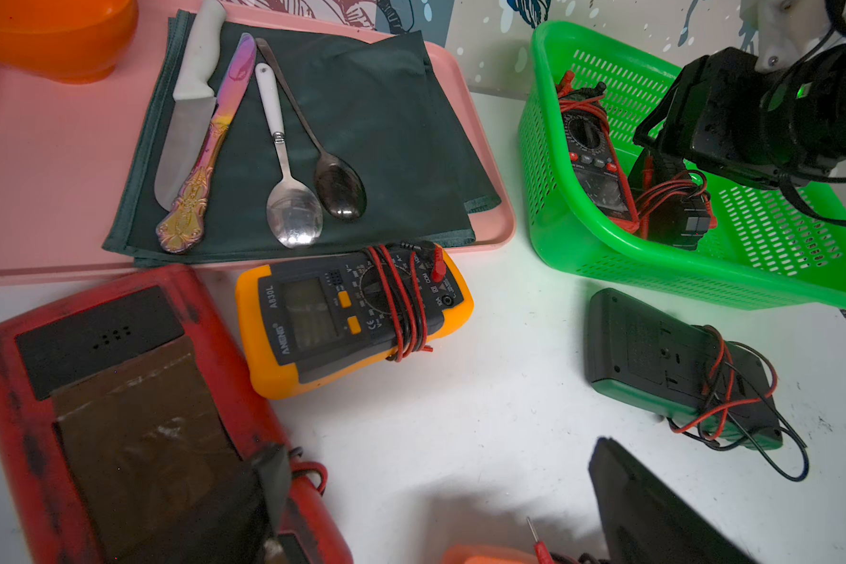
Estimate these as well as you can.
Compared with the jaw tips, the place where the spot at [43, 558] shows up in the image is lower.
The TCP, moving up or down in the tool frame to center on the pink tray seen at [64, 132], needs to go 2.7 inches up.
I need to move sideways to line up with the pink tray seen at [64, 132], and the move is 10.3 inches left.
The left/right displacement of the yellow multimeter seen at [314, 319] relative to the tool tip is 2.8 inches left.
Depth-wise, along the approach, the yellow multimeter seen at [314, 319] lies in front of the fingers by 3.4 inches.
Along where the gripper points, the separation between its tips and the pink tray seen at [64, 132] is 6.9 inches.
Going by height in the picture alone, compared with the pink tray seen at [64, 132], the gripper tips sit lower.
